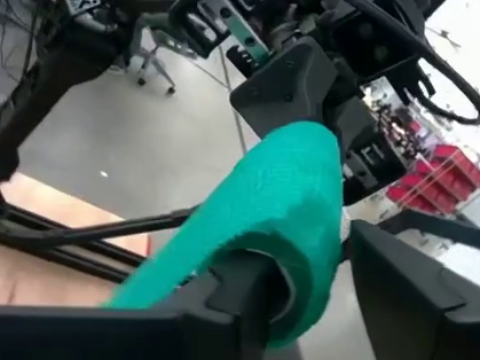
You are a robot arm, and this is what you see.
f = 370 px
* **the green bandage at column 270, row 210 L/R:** left
